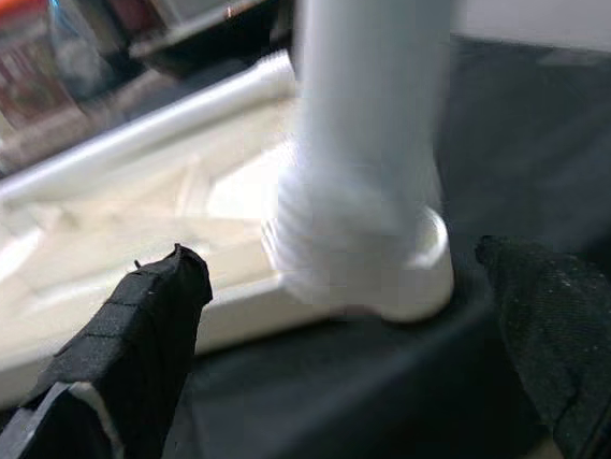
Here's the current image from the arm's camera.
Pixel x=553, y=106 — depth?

Maybe 32.6cm.

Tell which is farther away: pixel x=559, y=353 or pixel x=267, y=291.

Looks like pixel x=267, y=291.

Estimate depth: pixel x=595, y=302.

Maybe 6.7cm.

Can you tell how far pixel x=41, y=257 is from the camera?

Looks like 39.0cm.

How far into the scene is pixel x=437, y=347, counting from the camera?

Its depth is about 20.8cm.

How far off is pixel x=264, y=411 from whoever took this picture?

Looks like 21.5cm.

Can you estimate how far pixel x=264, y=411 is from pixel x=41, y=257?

28.2cm

